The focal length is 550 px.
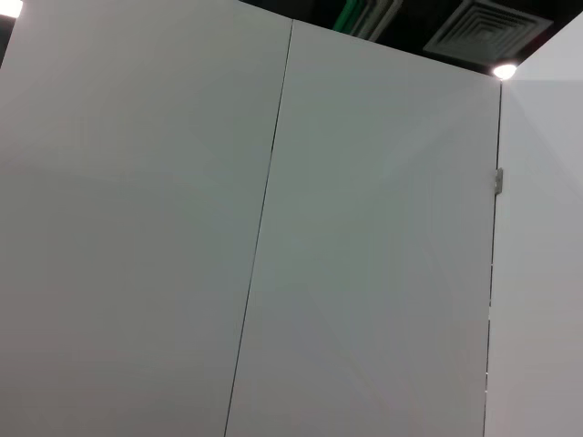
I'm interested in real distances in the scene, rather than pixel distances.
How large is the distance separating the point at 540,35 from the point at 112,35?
245.6cm

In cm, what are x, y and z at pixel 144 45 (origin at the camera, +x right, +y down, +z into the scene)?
(-21.6, -24.7, 78.3)

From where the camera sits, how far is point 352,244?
32.62 inches

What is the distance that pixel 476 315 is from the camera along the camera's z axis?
2.870 feet

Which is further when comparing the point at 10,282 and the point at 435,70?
the point at 435,70

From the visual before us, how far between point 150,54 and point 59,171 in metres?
0.21

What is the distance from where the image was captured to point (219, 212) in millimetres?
776

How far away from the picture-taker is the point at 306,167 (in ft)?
2.71

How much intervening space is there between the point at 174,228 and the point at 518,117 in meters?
0.58

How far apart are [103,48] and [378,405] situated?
636 millimetres

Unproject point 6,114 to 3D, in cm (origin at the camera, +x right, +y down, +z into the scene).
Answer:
(-37.4, -13.6, 71.6)

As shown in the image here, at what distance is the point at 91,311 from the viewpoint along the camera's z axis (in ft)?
2.32

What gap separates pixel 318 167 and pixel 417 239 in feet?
0.64

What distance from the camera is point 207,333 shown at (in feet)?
2.45

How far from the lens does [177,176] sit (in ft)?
2.51

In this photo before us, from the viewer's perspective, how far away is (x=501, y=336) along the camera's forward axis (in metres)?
0.86

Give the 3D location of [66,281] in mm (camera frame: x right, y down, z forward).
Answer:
(-293, 78, 704)

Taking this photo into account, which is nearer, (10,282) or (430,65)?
(10,282)

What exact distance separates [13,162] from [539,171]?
0.74 meters

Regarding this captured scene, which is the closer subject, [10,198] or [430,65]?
[10,198]

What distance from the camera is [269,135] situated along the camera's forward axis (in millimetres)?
815
